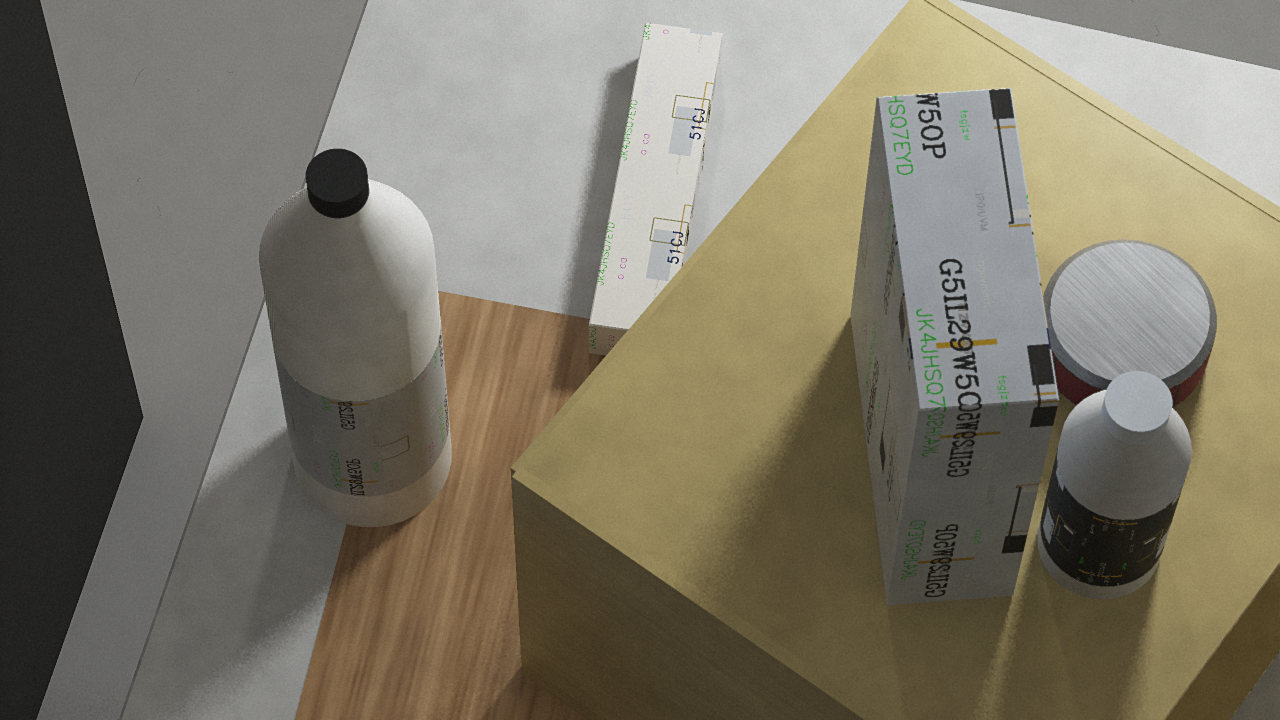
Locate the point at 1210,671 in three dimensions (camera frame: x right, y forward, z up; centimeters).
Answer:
(30.8, 203.8, -16.8)

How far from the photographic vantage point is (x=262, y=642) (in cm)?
205.0

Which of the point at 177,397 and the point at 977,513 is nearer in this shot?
the point at 977,513

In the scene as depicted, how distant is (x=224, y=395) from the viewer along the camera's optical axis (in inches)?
122.65

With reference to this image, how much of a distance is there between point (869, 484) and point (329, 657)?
372 millimetres

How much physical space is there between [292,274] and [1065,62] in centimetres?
56.7

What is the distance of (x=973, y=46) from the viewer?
1.935 m

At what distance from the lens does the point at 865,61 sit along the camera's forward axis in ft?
6.332

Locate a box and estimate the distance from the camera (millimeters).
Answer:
(951, 345), 1621 millimeters

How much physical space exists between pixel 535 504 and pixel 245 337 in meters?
1.342

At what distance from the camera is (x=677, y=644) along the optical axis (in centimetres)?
185.0

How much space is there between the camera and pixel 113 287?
3161mm

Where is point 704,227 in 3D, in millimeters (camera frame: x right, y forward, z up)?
(37, 2170, 76)

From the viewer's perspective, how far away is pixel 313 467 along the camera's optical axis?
203.6 cm

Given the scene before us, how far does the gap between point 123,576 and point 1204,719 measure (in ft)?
4.078

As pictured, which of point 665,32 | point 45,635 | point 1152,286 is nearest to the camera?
point 1152,286

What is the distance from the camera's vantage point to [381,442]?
1990mm

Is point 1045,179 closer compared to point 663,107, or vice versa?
point 1045,179
